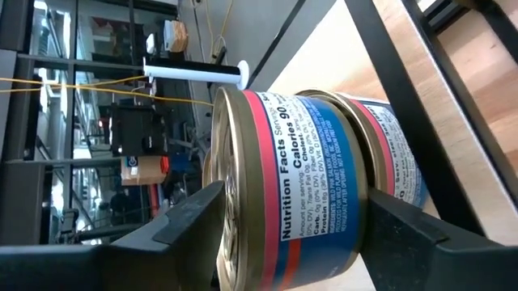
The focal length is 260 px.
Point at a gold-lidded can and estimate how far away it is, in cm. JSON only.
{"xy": [394, 176], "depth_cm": 10.1}
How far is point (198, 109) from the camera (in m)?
3.597
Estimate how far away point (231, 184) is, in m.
0.097
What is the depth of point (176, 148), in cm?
304.0
